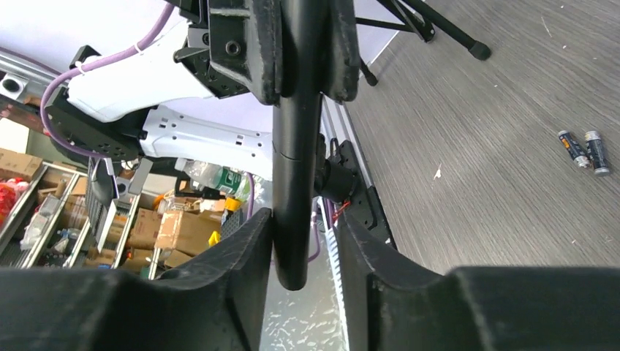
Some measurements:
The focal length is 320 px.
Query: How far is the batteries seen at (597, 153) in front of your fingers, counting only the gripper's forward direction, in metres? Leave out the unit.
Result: 0.110
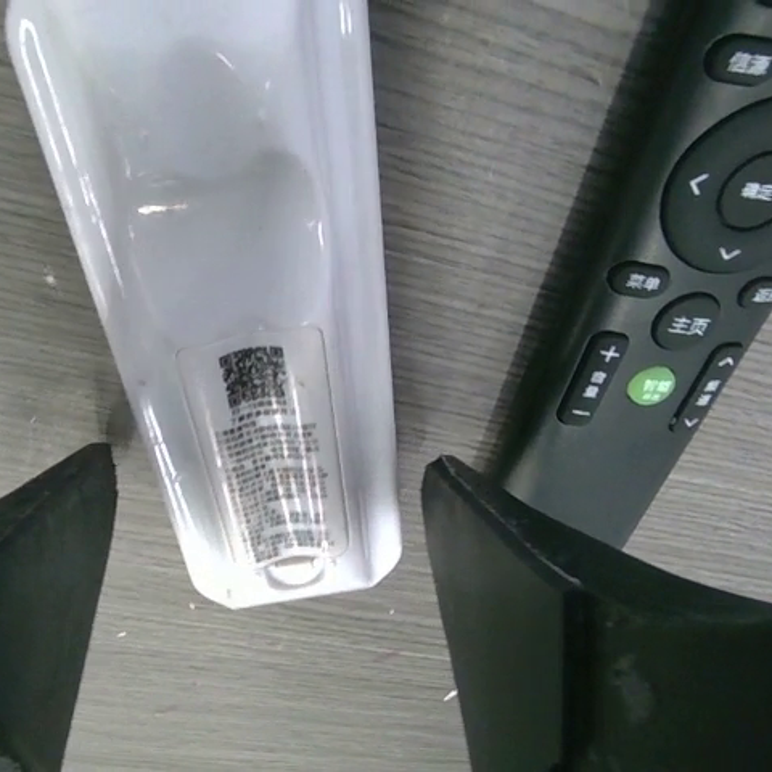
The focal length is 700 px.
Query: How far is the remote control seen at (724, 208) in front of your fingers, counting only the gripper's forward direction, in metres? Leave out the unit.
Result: 0.015
